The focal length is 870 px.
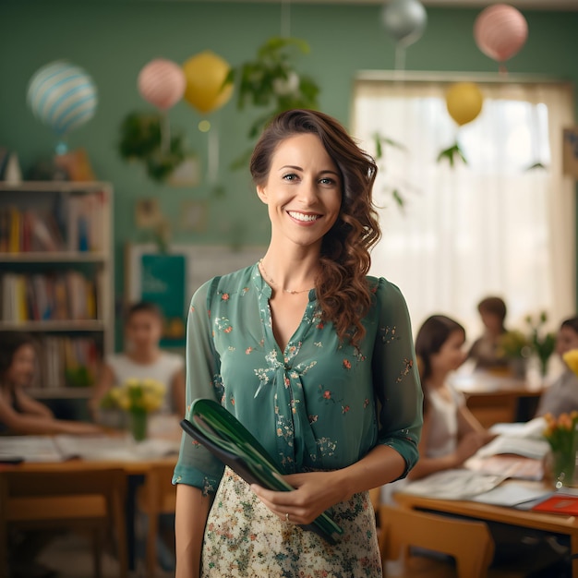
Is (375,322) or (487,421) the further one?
(487,421)

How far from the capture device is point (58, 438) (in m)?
3.83

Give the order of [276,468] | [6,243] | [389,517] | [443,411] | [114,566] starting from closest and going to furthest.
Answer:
[276,468] → [389,517] → [443,411] → [114,566] → [6,243]

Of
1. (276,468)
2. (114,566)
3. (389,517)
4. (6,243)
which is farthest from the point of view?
(6,243)

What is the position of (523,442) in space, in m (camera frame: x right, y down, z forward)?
(0.94, 0.62, 3.48)

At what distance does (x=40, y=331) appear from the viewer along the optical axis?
596 centimetres

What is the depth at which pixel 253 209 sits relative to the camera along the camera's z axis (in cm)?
631

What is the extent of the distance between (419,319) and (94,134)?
274 cm

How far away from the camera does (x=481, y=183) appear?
661 cm

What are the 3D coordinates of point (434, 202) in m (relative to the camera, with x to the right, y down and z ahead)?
(1.10, -0.65, 6.57)

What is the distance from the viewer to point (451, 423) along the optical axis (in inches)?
137

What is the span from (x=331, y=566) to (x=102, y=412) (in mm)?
2644

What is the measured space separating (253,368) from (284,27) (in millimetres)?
5370

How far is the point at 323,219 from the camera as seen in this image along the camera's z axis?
1390 millimetres

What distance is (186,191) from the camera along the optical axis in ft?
20.5

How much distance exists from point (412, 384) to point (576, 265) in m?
5.68

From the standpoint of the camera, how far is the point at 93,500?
12.3ft

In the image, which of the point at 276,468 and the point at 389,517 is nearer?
the point at 276,468

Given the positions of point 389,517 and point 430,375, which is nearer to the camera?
point 389,517

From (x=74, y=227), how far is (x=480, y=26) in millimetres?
2862

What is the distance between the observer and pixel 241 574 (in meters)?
1.39

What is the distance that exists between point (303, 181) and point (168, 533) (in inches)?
122

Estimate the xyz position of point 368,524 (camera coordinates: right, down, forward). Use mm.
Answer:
(132, 389, 1433)
